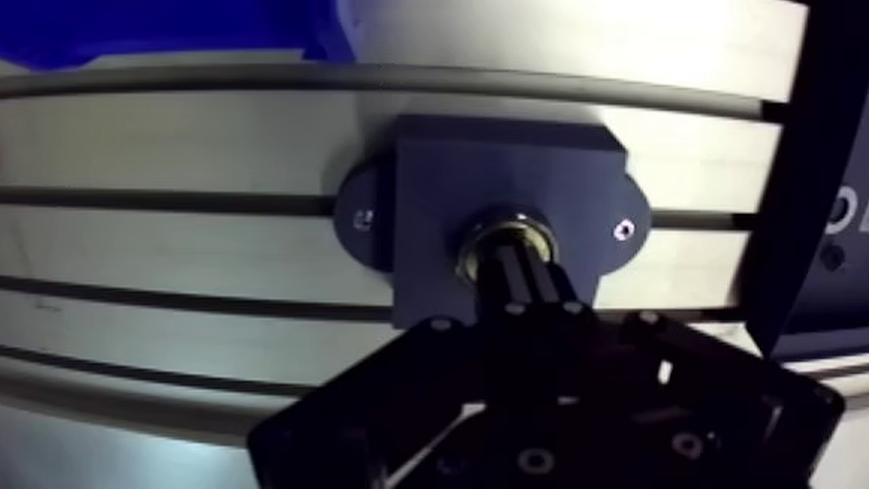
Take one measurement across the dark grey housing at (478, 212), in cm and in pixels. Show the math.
Physical size: about 11.3 cm
Edge pixels: (334, 229), (644, 193)
Size in the image = sqrt((644 - 334)^2 + (229 - 193)^2) = 312 px
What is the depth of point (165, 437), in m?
0.263
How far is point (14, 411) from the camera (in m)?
0.261
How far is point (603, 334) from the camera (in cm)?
12.2
